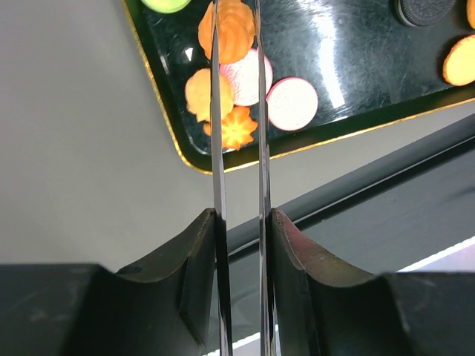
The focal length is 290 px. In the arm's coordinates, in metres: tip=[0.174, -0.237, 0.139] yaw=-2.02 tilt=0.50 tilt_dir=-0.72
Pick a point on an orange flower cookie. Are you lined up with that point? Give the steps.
Orange flower cookie: at (236, 127)
Spot straight below the gripper: (225, 149)
Gap right in the picture ≈ 0.009 m
Gap up in the picture ≈ 0.021 m
Picture right, in the arm's axes = (cos(yaw), sin(yaw)) = (cos(-2.02), sin(-2.02)) = (-0.434, -0.901)
Picture up, in the arm's axes = (-sin(yaw), cos(yaw)) = (0.901, -0.434)
Move = gap right * picture right + gap up * picture up = 0.009 * (-0.434, -0.901) + 0.021 * (0.901, -0.434) = (0.015, -0.017) m
New position = tip + move = (0.174, -0.237) + (0.015, -0.017) = (0.189, -0.254) m
Length of the move = sqrt(0.015^2 + (-0.017)^2) = 0.023 m
Lined up (within 0.02 m)? 0.023 >= 0.02, so no
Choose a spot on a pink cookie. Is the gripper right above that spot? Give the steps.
Pink cookie: at (292, 102)
Spot straight below the gripper: (225, 149)
Gap right in the picture ≈ 0.057 m
Gap up in the picture ≈ 0.040 m
Picture right, in the arm's axes = (cos(yaw), sin(yaw)) = (cos(-2.02), sin(-2.02)) = (-0.434, -0.901)
Picture up, in the arm's axes = (-sin(yaw), cos(yaw)) = (0.901, -0.434)
Move = gap right * picture right + gap up * picture up = 0.057 * (-0.434, -0.901) + 0.040 * (0.901, -0.434) = (0.011, -0.069) m
New position = tip + move = (0.174, -0.237) + (0.011, -0.069) = (0.185, -0.306) m
Length of the move = sqrt(0.011^2 + (-0.069)^2) = 0.070 m
Lined up (within 0.02 m)? 0.070 >= 0.02, so no
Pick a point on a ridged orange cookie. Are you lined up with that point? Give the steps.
Ridged orange cookie: at (234, 33)
Spot straight below the gripper: (225, 149)
Gap right in the picture ≈ 0.004 m
Gap up in the picture ≈ 0.090 m
Picture right, in the arm's axes = (cos(yaw), sin(yaw)) = (cos(-2.02), sin(-2.02)) = (-0.434, -0.901)
Picture up, in the arm's axes = (-sin(yaw), cos(yaw)) = (0.901, -0.434)
Move = gap right * picture right + gap up * picture up = 0.004 * (-0.434, -0.901) + 0.090 * (0.901, -0.434) = (0.079, -0.043) m
New position = tip + move = (0.174, -0.237) + (0.079, -0.043) = (0.253, -0.280) m
Length of the move = sqrt(0.079^2 + (-0.043)^2) = 0.090 m
Lined up (within 0.02 m)? 0.090 >= 0.02, so no
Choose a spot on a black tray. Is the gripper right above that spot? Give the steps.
Black tray: at (349, 67)
Spot straight below the gripper: (225, 149)
Gap right in the picture ≈ 0.108 m
Gap up in the picture ≈ 0.069 m
Picture right, in the arm's axes = (cos(yaw), sin(yaw)) = (cos(-2.02), sin(-2.02)) = (-0.434, -0.901)
Picture up, in the arm's axes = (-sin(yaw), cos(yaw)) = (0.901, -0.434)
Move = gap right * picture right + gap up * picture up = 0.108 * (-0.434, -0.901) + 0.069 * (0.901, -0.434) = (0.015, -0.127) m
New position = tip + move = (0.174, -0.237) + (0.015, -0.127) = (0.189, -0.364) m
Length of the move = sqrt(0.015^2 + (-0.127)^2) = 0.128 m
Lined up (within 0.02 m)? 0.128 >= 0.02, so no
